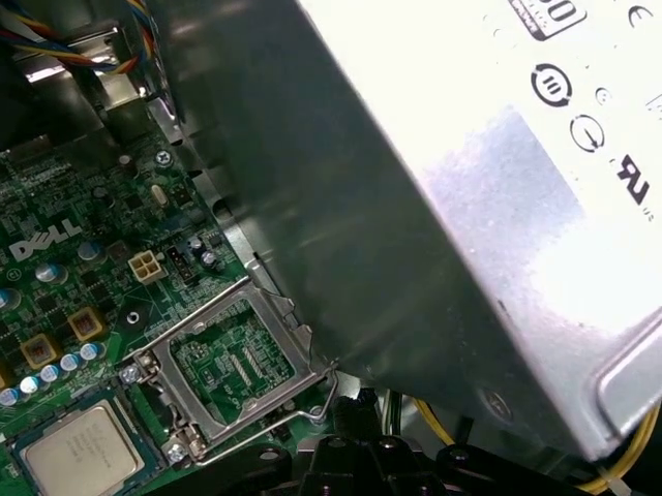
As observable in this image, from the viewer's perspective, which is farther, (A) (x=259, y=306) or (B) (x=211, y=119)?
(A) (x=259, y=306)

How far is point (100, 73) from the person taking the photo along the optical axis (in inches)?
6.02

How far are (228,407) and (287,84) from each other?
5.61 inches

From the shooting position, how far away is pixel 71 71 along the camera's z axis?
14.7 cm

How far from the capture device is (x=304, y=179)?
0.269 feet

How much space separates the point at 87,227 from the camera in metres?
0.171

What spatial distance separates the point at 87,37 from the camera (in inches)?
5.73

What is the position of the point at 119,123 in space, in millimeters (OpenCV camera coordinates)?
(-85, -53, 165)

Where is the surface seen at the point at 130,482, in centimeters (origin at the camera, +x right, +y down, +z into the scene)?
(-7.5, 8.7, 15.4)

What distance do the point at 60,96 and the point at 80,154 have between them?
0.070ft

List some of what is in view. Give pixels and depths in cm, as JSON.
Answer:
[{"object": "cpu", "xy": [73, 455], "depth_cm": 15.0}, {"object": "black square socket", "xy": [123, 405], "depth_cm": 15.8}, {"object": "silver sheet-metal power supply box", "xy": [487, 185], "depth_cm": 5.1}]

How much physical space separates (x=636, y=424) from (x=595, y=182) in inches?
1.20

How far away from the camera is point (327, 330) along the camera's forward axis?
0.464 ft

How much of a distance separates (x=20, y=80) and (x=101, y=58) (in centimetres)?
5.6

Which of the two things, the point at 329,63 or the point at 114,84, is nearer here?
the point at 329,63

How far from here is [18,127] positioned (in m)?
0.117

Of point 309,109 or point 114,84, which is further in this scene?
point 114,84

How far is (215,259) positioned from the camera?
17.2 centimetres
